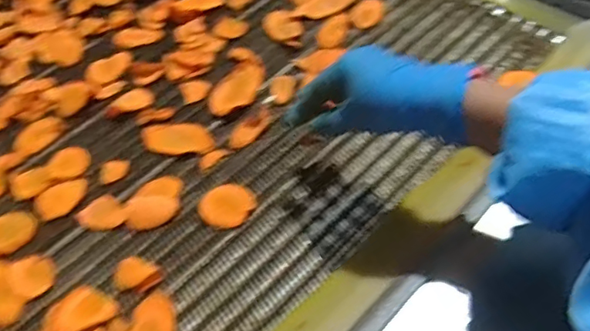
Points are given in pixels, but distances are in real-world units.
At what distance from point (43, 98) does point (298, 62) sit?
30.2cm

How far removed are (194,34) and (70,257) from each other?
1.024 feet

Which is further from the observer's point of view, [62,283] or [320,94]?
[62,283]

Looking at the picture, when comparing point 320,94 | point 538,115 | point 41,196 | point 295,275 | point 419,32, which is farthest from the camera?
point 419,32

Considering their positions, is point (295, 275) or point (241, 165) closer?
point (295, 275)

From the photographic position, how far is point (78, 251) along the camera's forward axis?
1.742ft

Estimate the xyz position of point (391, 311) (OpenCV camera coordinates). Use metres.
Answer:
(0.072, 0.108, 0.410)

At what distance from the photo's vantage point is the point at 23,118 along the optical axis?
643mm

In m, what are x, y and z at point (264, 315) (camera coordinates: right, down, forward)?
(-0.026, 0.129, 0.483)

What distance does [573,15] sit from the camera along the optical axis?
648 millimetres

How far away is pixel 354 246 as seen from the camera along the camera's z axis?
0.507 m

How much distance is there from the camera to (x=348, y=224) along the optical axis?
51.6 cm

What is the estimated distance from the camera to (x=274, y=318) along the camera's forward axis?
0.482 metres

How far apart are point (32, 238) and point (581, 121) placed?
0.489m

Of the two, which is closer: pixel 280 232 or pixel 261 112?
pixel 280 232

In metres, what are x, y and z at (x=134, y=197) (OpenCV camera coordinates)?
(-0.158, 0.031, 0.555)

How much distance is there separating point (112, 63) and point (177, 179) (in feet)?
0.676

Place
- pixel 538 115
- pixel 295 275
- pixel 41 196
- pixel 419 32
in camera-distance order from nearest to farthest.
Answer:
pixel 538 115 → pixel 295 275 → pixel 41 196 → pixel 419 32

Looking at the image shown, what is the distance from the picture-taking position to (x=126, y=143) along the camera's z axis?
604mm

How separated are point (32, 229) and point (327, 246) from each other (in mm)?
290

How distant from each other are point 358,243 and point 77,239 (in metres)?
0.266

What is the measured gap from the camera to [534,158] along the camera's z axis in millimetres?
319

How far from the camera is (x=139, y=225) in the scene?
54.2cm
